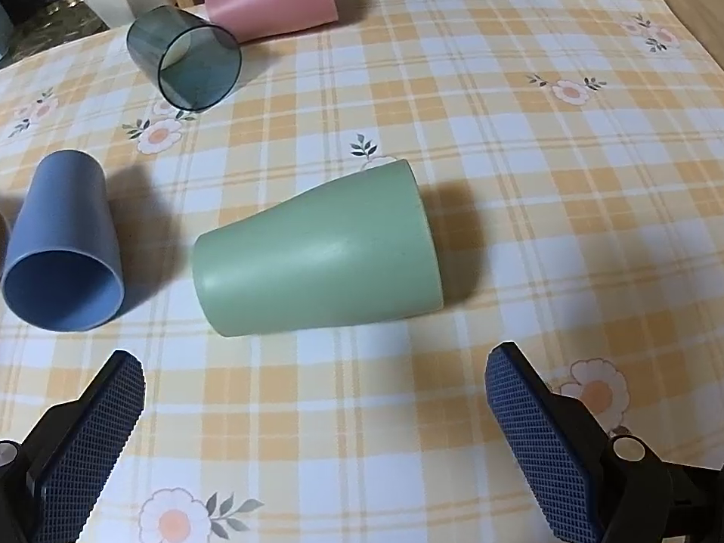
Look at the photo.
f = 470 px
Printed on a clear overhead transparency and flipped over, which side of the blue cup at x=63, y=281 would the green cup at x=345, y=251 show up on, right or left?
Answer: Left
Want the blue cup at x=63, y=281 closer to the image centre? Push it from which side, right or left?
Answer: Left
